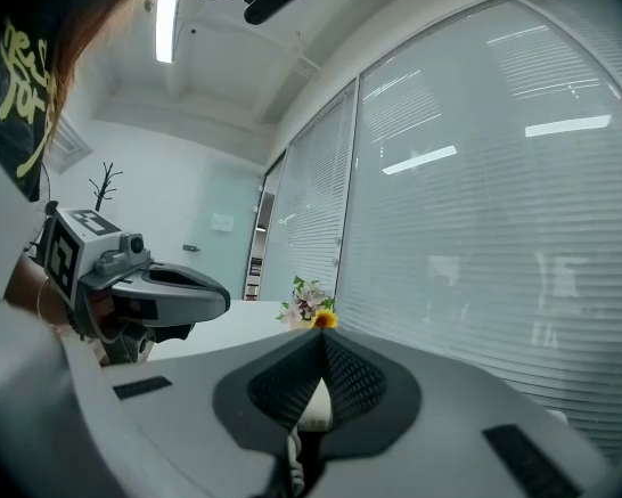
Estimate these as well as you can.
- the spot at (194, 268) z distance from camera: 80.9 in
- the spot at (343, 141) depth (from camera): 35.1 in
- the spot at (424, 256) depth value: 17.0 in
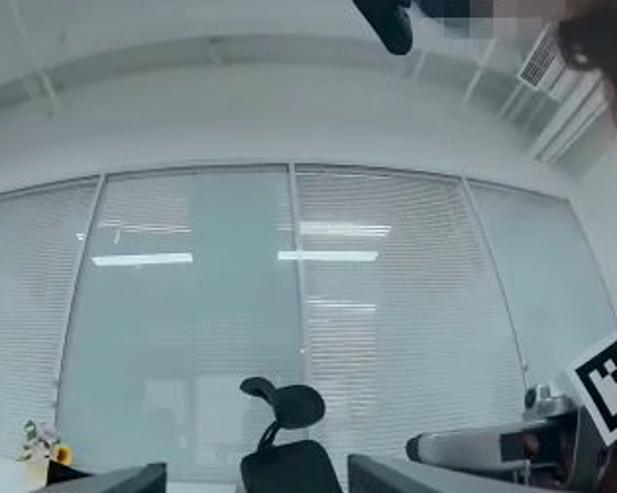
- the spot at (285, 492) z distance from camera: 20.4 in
- the spot at (285, 354) depth (from camera): 44.2 in
- the spot at (26, 213) depth value: 52.4 in
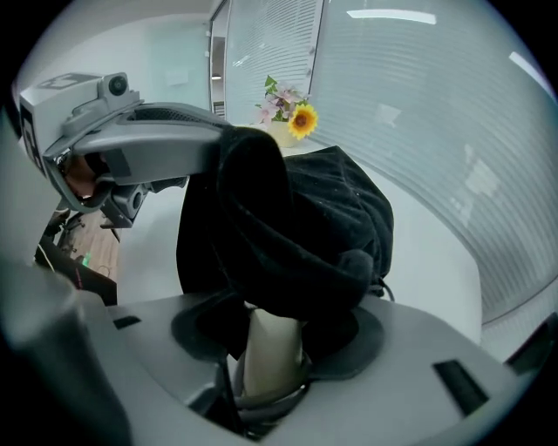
- the spot at (172, 251) z distance from camera: 5.0 in
- the spot at (278, 116) depth (from camera): 12.4 in
- the spot at (266, 115) depth value: 11.2 in
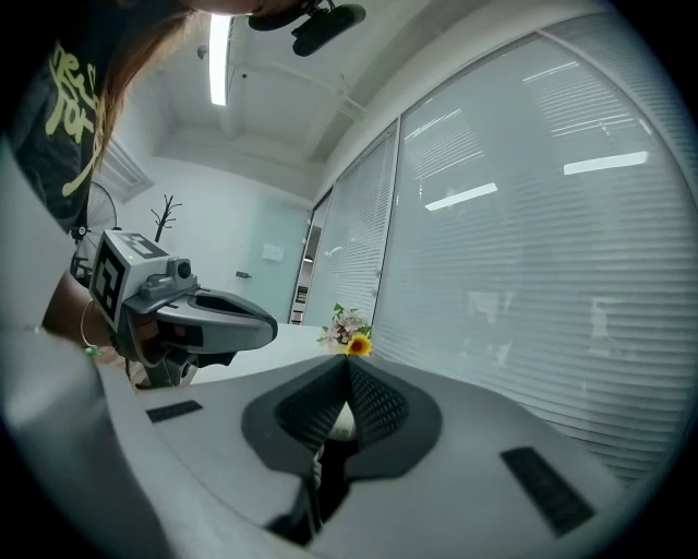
- the spot at (265, 206) z distance from camera: 90.0 in
- the spot at (341, 214) depth (from camera): 56.9 in
- the spot at (408, 139) depth value: 31.7 in
